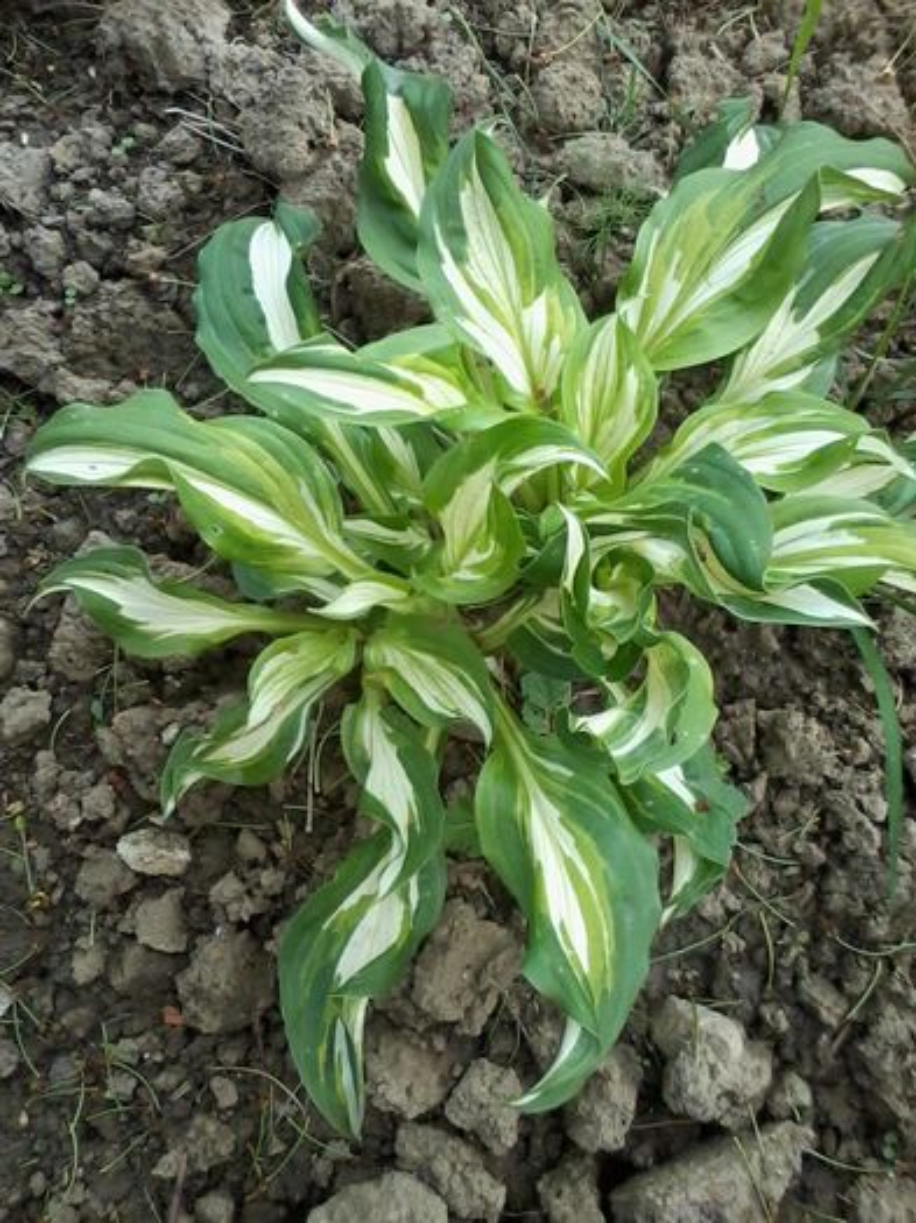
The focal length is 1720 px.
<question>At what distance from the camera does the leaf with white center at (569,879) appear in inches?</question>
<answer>approximately 23.6 inches</answer>
